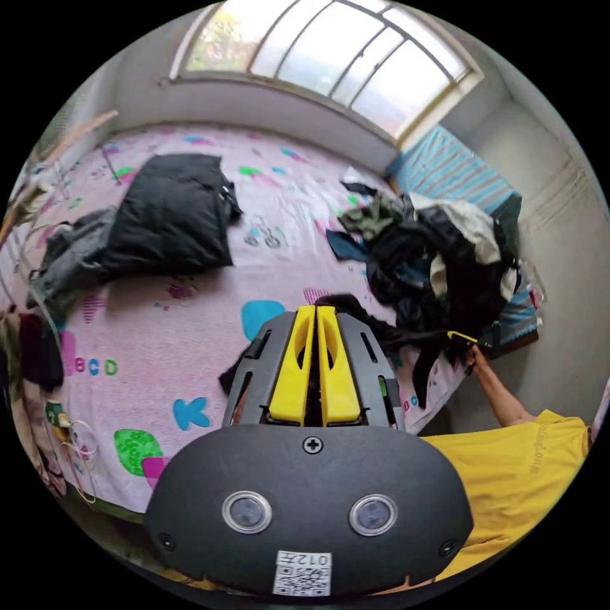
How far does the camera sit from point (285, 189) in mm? 857
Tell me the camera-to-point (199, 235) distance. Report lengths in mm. 434
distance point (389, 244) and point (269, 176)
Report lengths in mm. 786
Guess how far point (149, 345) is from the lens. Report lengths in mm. 362
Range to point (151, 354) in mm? 357
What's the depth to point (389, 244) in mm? 853
